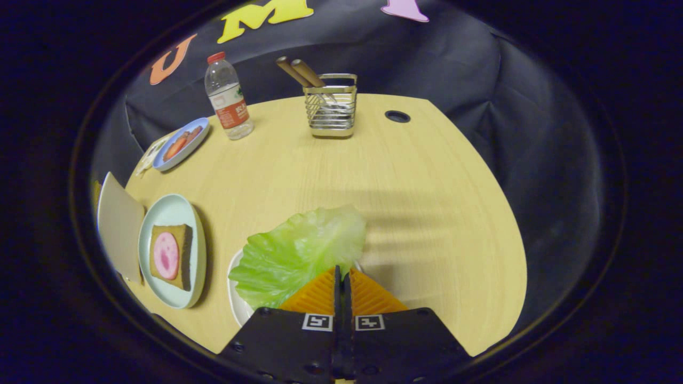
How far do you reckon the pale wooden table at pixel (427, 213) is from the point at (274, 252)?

17.6 cm.

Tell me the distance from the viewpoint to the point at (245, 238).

16.2 cm.

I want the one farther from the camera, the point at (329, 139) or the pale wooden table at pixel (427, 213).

The point at (329, 139).

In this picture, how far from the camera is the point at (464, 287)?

12.5 cm.

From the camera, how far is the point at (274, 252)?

14.5 cm.

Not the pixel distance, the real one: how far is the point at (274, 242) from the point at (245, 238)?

4.5 cm.

